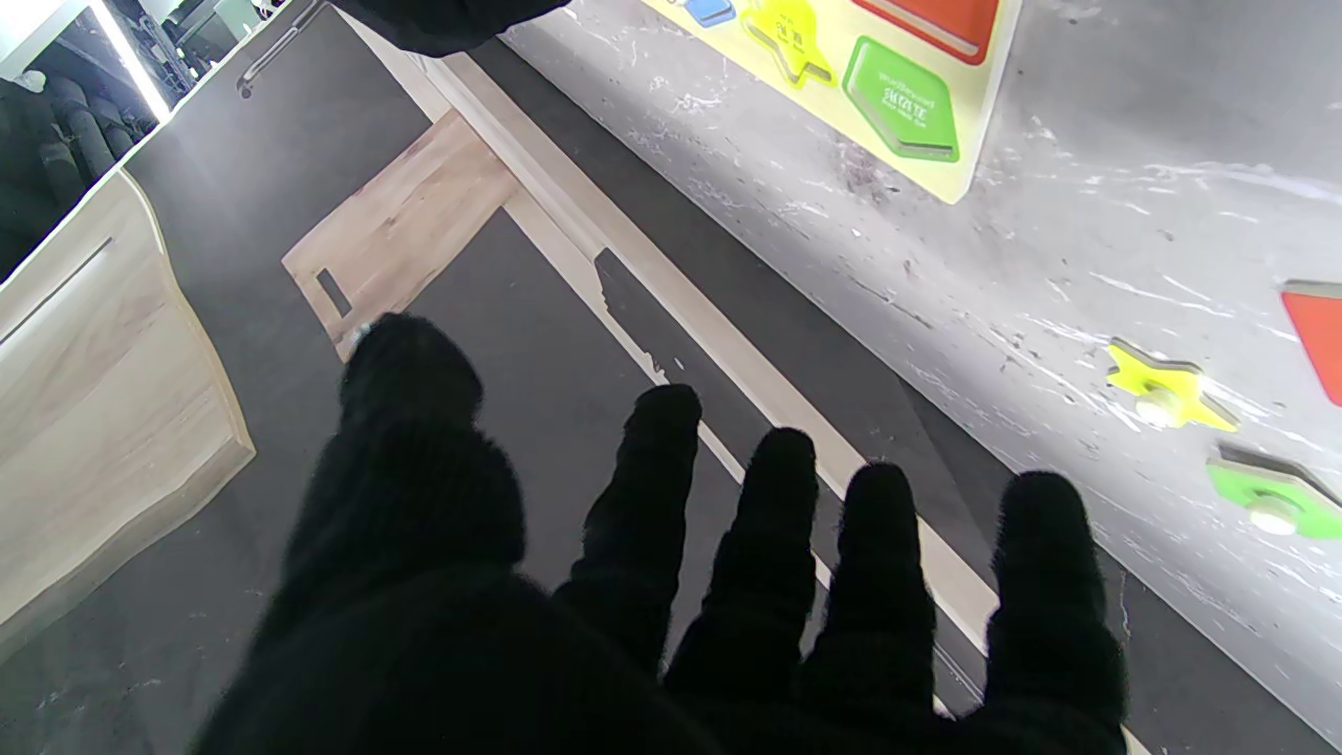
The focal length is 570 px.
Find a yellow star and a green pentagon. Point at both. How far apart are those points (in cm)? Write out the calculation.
Yellow star: pixel (1165, 375), depth ≈ 18.7 cm
Green pentagon: pixel (902, 99), depth ≈ 18.1 cm
Offset across the image ≈ 12.6 cm
Depth offset = 18.7 - 18.1 = 0.6 cm
Total distance = sqrt(offset across the image^2 + depth offset^2) = sqrt(12.6^2 + 0.6^2) = 12.6 cm
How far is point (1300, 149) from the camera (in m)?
0.106
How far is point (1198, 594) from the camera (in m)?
0.295
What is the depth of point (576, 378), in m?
0.545
